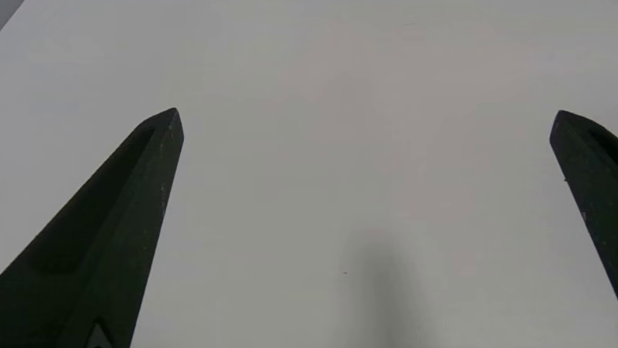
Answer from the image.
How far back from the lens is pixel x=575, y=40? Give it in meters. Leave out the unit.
0.278
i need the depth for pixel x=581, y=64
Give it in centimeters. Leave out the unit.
26.5
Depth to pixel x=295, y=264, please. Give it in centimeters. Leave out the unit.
20.4
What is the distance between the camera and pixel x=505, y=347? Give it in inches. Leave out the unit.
6.9
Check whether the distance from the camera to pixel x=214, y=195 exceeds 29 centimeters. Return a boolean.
false
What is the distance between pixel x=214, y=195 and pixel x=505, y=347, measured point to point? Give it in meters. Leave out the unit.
0.135
